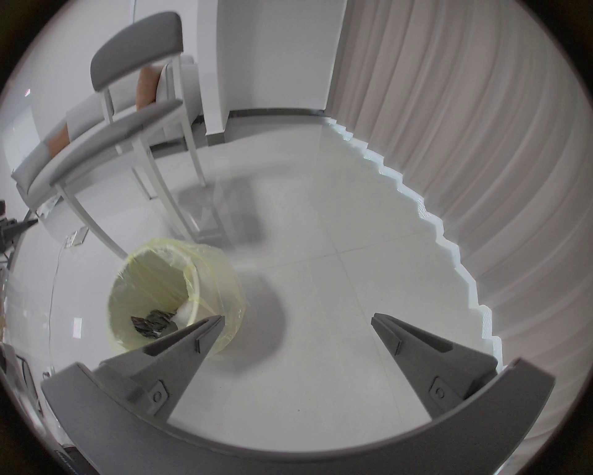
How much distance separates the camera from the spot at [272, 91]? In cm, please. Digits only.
130.0

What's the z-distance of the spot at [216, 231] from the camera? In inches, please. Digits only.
23.2

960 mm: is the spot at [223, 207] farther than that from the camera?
No.

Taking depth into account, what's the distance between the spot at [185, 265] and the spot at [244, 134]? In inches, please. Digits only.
50.6

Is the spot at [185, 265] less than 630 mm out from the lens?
Yes.

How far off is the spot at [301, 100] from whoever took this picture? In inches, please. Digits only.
57.4

